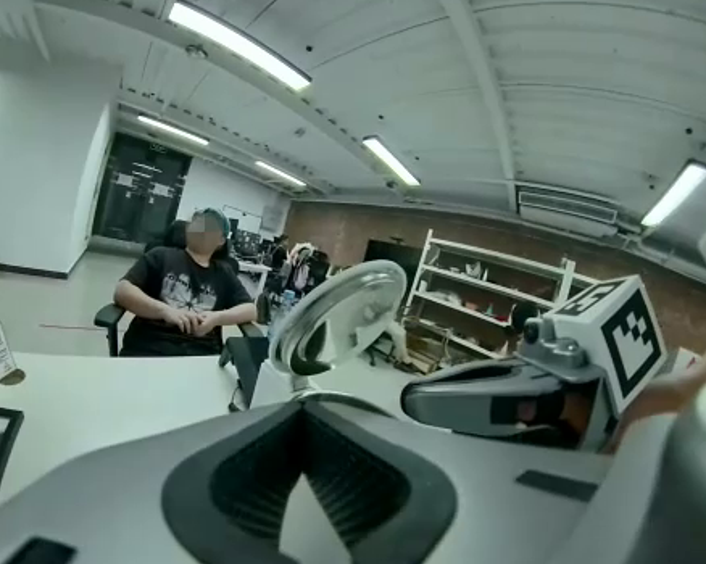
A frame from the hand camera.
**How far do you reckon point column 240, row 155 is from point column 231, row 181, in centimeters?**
62.5

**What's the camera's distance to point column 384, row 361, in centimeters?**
317.7

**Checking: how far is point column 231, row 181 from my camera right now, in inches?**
179.4

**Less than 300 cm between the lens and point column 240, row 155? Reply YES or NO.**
NO.

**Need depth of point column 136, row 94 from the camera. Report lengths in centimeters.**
221.5

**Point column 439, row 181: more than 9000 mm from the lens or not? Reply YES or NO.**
NO.

